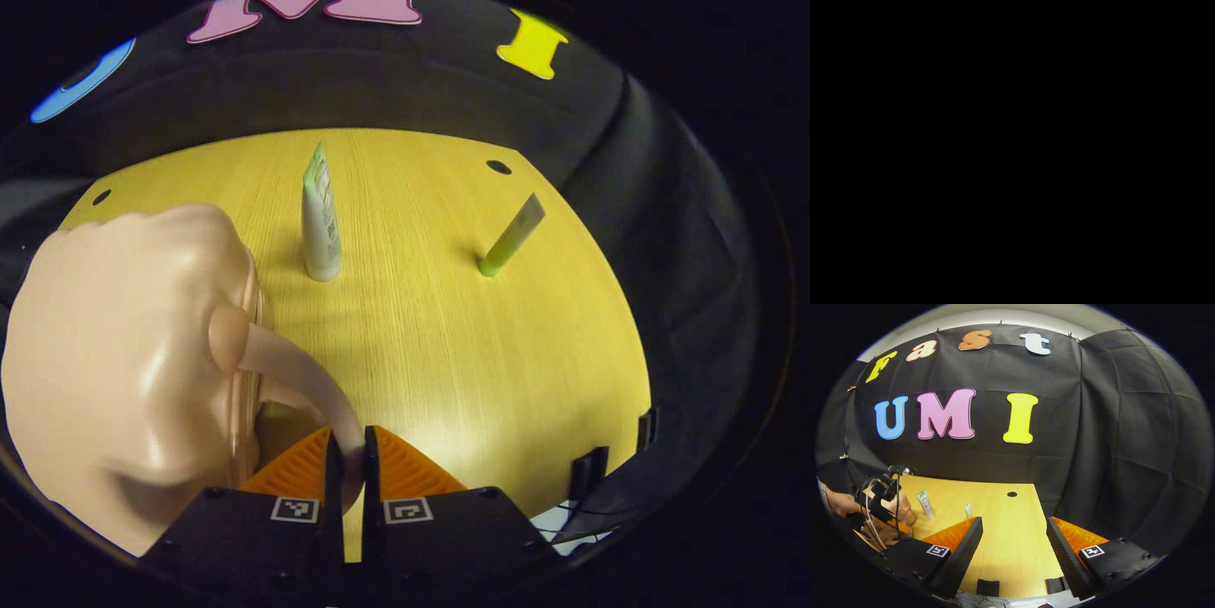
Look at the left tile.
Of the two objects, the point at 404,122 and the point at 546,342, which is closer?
the point at 546,342

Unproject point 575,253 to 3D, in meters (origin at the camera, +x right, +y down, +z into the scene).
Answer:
(0.338, -0.108, 0.442)

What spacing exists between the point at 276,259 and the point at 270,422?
0.211 metres

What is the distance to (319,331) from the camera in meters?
0.266

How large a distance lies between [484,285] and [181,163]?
641mm

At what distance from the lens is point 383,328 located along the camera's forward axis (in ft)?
0.930

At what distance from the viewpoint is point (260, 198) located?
0.334m

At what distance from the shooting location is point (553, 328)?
340 millimetres

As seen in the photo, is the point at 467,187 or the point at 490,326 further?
the point at 467,187

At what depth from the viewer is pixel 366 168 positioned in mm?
413

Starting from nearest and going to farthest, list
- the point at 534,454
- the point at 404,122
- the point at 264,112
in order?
the point at 534,454 < the point at 264,112 < the point at 404,122

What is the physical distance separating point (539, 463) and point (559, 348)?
0.173 meters

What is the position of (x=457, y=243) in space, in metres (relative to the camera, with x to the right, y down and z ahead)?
(0.075, -0.095, 0.368)

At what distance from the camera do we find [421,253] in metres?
0.344

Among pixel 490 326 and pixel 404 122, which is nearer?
pixel 490 326

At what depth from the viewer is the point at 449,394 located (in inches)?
10.48

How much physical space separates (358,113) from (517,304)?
522 mm

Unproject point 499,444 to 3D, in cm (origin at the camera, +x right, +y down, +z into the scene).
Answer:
(11.3, 17.2, 25.1)

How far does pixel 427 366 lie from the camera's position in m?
0.275

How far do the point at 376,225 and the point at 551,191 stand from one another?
49.0 cm

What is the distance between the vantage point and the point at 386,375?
0.261m

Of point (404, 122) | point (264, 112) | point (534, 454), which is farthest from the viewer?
point (404, 122)

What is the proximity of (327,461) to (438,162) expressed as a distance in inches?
21.96
